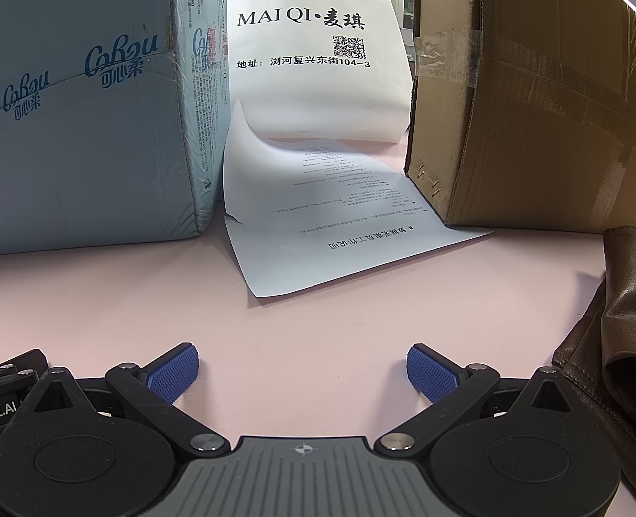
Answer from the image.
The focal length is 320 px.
**The point at (232,321) or the point at (225,424), which one's closer?**
The point at (225,424).

**Estimate depth: the point at (267,279).**
Roughly 7.8 inches.

**How far off is the point at (182,426) from whoever took this picture?**
Roughly 2.3 inches.

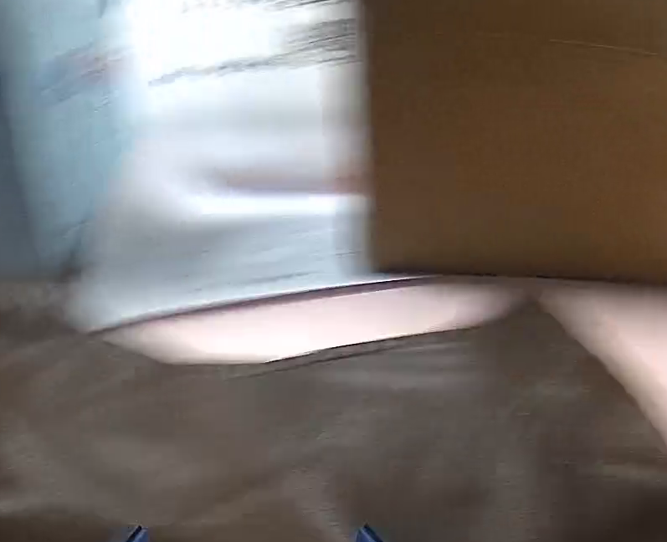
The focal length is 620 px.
**The point at (371,291) or the point at (170,249), which one's closer?**
The point at (371,291).

**Estimate depth: the point at (16,38).**
Roughly 13.0 inches.

**How far off is the point at (423,80) from whoever took this picture?**
Roughly 12.7 inches.

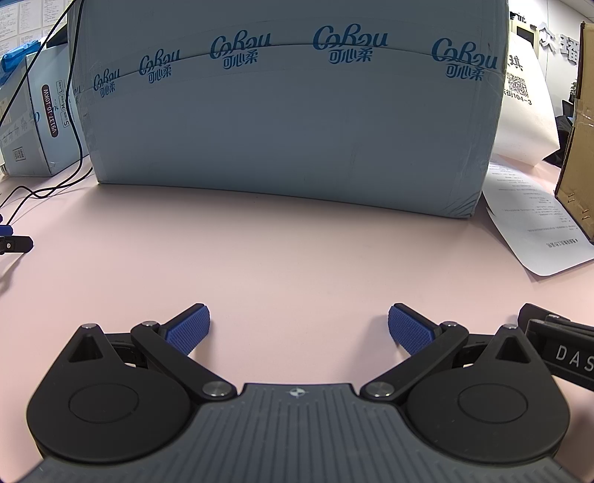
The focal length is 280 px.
**The point at (400,35) or the point at (267,67), which one's closer?**
The point at (400,35).

**Estimate depth: the point at (496,57).**
Roughly 5.2 inches.

**How far off is the point at (349,280) from whoever took this picture?**
Roughly 7.0 inches.

